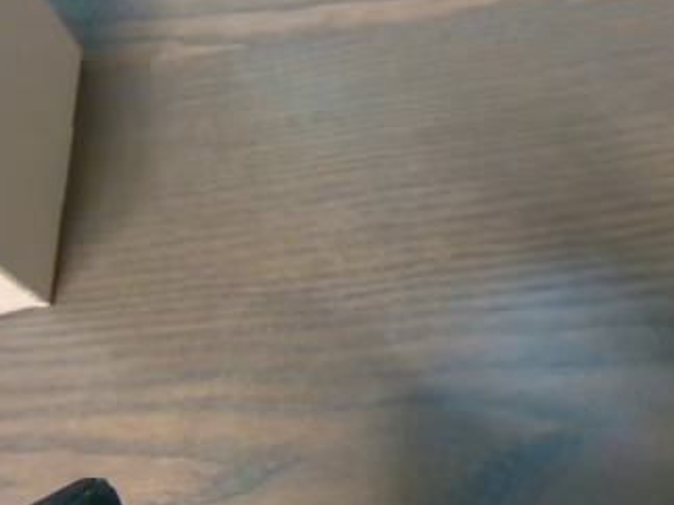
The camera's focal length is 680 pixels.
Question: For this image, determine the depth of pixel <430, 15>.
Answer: 29cm

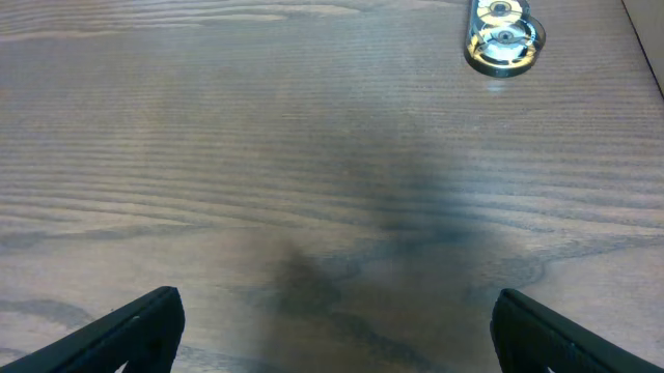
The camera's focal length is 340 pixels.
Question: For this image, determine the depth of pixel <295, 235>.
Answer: 19cm

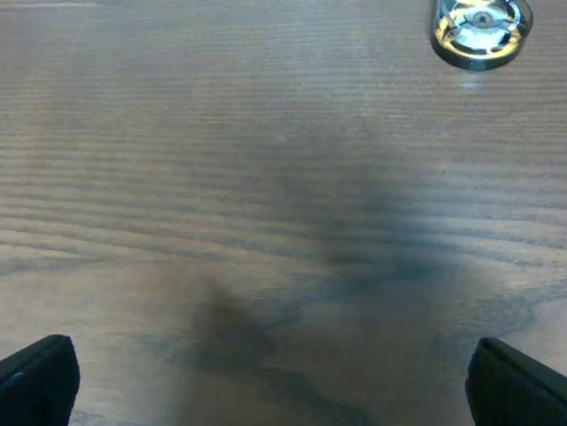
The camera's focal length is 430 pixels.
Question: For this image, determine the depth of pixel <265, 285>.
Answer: 18cm

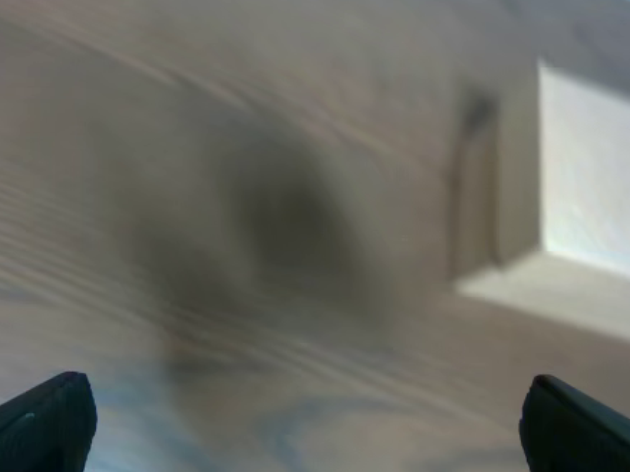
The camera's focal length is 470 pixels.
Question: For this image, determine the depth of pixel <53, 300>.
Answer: 27cm

